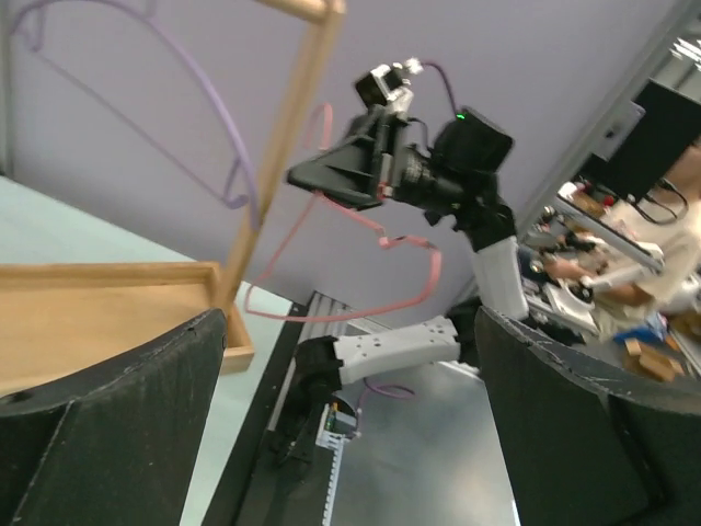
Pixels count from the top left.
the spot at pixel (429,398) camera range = 89.6 centimeters
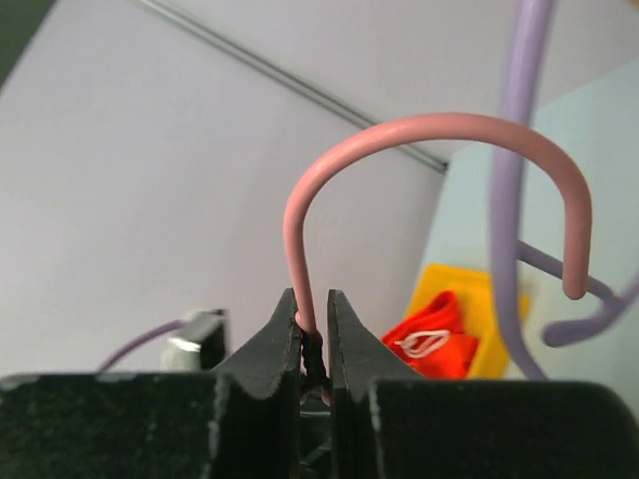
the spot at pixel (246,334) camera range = 90.3 centimeters
